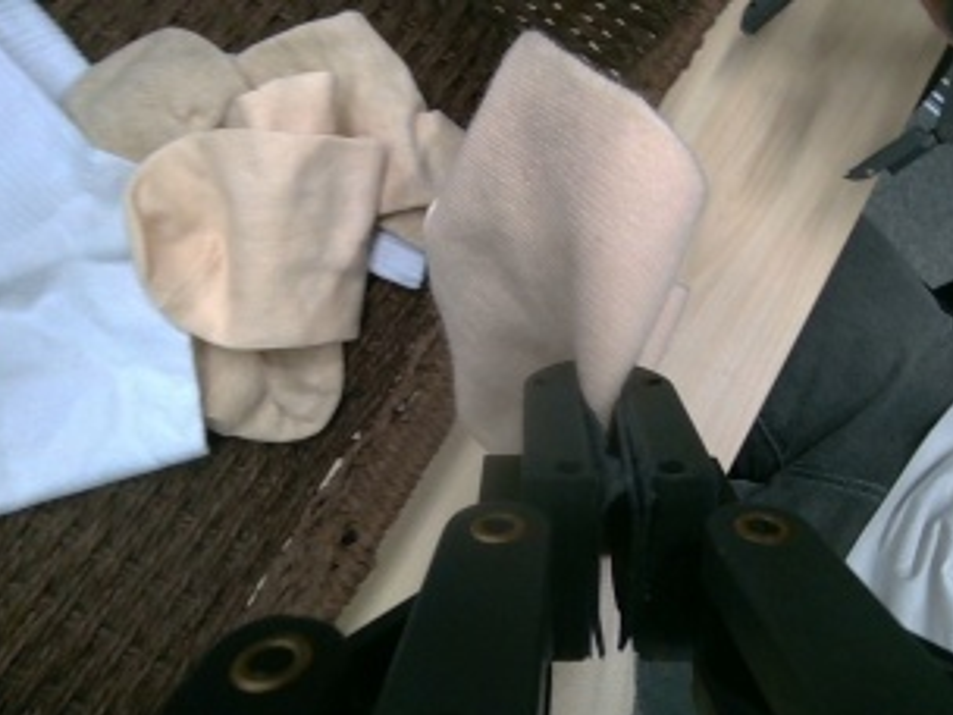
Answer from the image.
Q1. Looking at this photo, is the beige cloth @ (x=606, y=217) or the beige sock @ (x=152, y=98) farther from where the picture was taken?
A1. the beige sock

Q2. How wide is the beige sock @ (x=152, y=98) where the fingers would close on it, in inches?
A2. 2.3 inches

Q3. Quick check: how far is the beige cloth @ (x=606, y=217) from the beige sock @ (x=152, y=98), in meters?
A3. 0.237 meters

